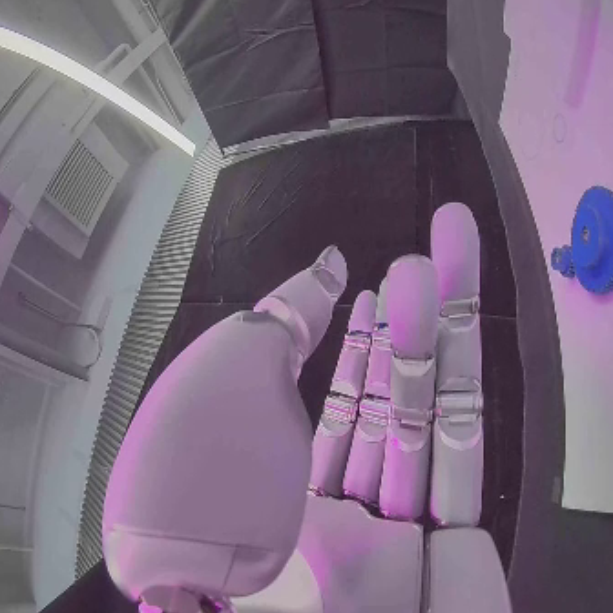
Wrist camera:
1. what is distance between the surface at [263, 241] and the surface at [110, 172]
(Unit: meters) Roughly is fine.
1.55
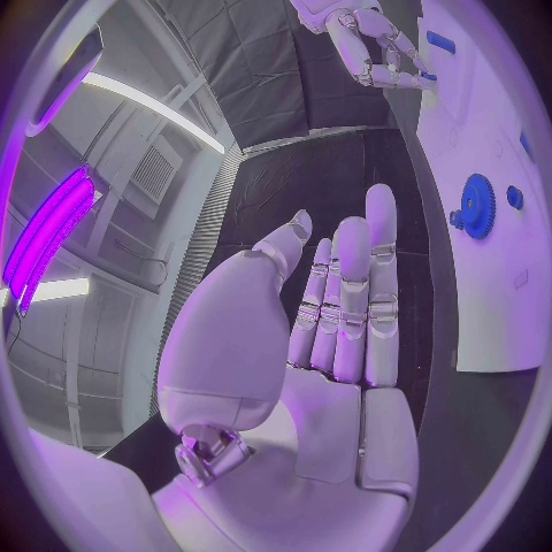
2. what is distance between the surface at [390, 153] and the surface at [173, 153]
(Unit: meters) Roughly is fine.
2.25
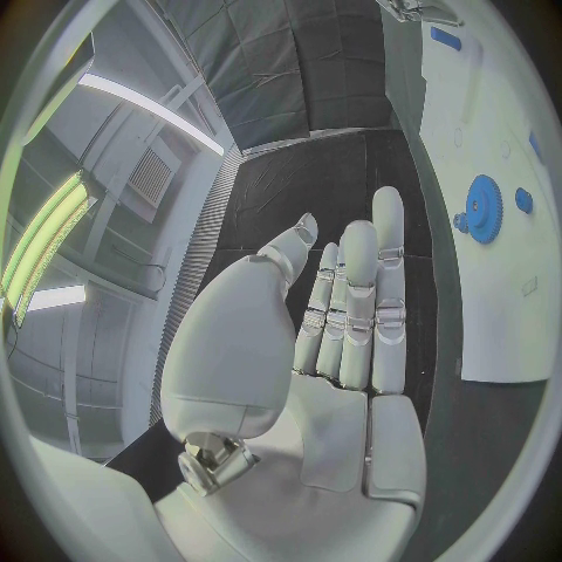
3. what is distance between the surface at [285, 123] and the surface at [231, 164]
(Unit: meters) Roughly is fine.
0.73
